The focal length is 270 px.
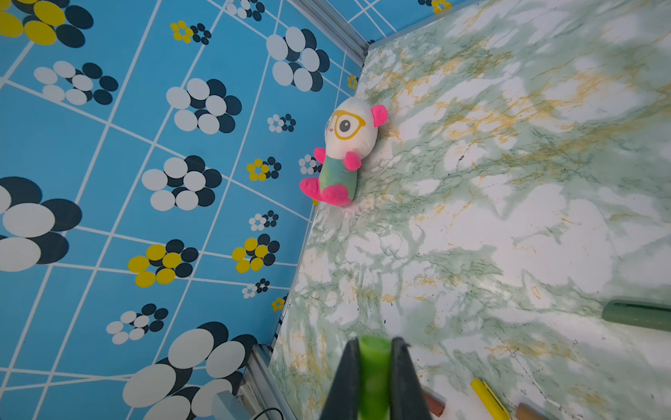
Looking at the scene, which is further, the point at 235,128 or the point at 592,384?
the point at 235,128

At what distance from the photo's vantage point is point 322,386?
0.443 m

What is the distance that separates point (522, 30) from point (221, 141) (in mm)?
533

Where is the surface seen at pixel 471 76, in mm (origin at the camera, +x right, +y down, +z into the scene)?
(201, -184, 359)

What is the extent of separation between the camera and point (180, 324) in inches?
22.42

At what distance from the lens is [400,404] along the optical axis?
0.064 meters

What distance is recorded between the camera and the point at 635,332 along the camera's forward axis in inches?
6.96

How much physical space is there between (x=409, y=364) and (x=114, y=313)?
599mm

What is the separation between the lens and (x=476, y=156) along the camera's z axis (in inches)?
12.67

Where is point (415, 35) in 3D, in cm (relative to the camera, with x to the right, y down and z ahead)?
(15.6, -31.7, 48.7)

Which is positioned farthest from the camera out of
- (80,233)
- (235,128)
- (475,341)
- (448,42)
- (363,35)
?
(363,35)

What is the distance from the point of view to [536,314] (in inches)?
9.12

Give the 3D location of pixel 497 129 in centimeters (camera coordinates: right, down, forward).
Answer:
(20.6, -9.6, 30.7)

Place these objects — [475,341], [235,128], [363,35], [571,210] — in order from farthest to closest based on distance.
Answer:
[363,35]
[235,128]
[475,341]
[571,210]

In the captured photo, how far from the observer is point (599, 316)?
19.6 cm

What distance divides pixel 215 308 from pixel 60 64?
44.6cm

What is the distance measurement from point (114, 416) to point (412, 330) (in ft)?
1.860

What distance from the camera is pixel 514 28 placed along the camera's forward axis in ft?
1.059

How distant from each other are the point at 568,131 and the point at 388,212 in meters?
0.248

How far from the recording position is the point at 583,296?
20.7cm

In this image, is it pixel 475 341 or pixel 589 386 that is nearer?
pixel 589 386

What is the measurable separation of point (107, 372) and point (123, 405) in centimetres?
7.2

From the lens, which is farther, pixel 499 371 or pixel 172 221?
pixel 172 221
